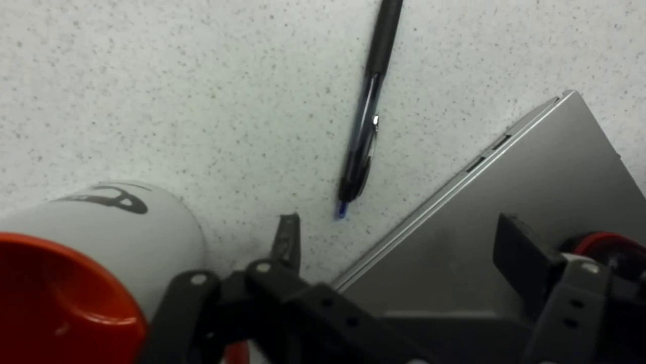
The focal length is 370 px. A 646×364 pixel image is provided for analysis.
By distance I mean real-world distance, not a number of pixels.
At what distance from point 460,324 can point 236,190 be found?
0.467 feet

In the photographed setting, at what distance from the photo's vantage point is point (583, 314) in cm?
8.7

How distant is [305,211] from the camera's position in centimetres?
21.3

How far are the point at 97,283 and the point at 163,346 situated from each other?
109 millimetres

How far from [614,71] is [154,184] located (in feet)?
0.91

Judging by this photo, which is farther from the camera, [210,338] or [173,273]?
[173,273]

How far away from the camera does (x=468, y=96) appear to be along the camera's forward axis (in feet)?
0.70

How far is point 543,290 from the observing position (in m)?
0.13

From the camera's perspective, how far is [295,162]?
0.21 meters

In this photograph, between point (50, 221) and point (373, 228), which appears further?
point (373, 228)

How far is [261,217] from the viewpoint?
20.9 centimetres

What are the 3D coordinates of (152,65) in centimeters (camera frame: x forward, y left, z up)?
(18.8, 8.7, 6.0)

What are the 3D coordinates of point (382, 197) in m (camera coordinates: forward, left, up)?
(0.218, -0.034, -0.008)

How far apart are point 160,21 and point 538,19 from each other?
0.21 meters

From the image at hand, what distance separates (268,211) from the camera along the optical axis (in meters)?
0.21

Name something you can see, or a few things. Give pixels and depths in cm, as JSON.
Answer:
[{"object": "mug", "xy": [156, 233], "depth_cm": 14.9}, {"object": "pen", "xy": [366, 108], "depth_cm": 20.3}]

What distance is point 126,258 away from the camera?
0.12 meters
